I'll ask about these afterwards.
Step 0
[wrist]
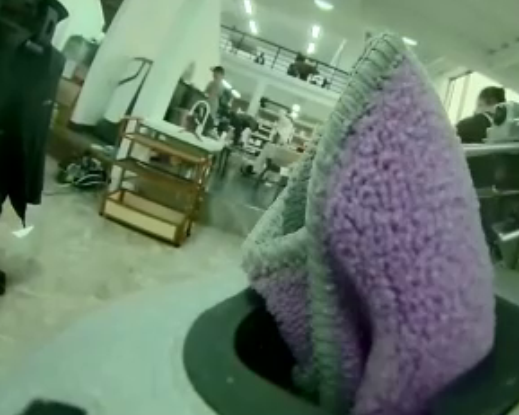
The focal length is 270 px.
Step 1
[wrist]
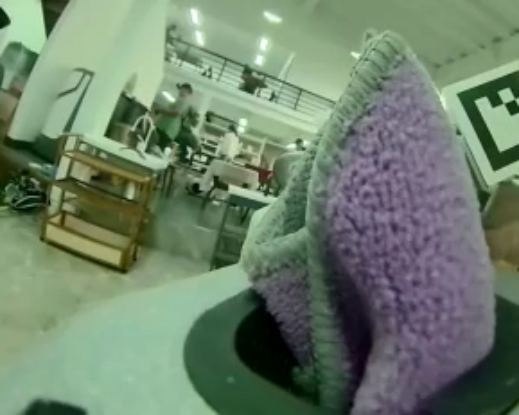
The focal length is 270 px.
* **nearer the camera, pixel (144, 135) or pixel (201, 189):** Pixel (144, 135)
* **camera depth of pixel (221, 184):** 4.00 m
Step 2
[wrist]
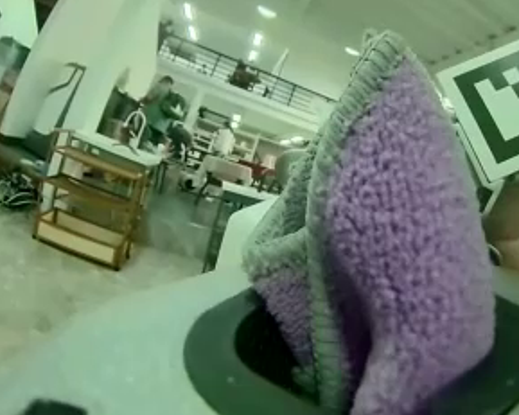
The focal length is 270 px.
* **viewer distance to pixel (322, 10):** 2.49 m
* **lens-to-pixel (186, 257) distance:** 2.73 m
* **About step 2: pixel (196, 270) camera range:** 2.53 m
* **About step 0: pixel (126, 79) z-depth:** 3.02 m
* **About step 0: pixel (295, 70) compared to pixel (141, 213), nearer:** Pixel (141, 213)
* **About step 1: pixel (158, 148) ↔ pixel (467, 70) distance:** 3.94 m
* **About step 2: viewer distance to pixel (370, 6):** 2.15 m
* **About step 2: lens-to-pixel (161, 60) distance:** 5.00 m
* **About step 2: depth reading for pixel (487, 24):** 1.59 m
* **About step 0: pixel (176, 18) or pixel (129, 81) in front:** Pixel (176, 18)
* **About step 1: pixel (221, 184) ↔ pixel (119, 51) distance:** 2.15 m
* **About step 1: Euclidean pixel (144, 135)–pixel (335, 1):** 2.41 m
